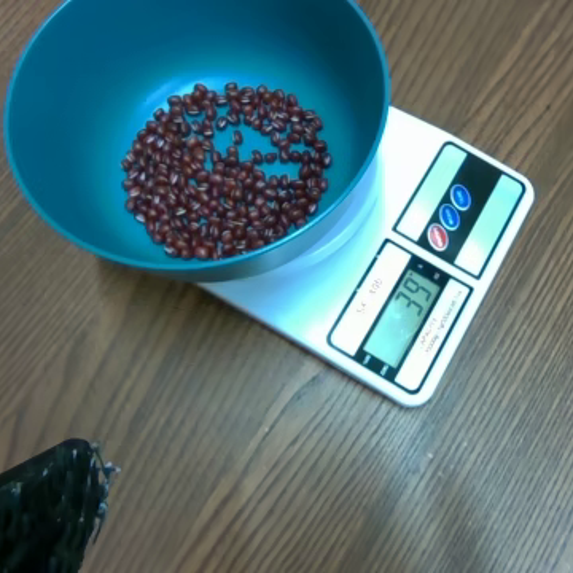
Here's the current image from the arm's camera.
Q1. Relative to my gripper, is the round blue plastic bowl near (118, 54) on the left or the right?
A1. left

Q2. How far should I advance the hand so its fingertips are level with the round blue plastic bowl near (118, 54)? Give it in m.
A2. 0.220 m

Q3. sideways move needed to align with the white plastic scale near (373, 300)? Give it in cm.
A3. right 1.2 cm

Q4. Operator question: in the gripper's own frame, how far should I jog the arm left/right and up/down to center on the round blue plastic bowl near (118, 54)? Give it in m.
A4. left 0.120 m, up 0.064 m

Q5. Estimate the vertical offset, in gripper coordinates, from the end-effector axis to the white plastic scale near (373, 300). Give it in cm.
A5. down 5.6 cm

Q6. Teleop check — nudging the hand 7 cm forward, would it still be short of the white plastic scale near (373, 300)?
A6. yes

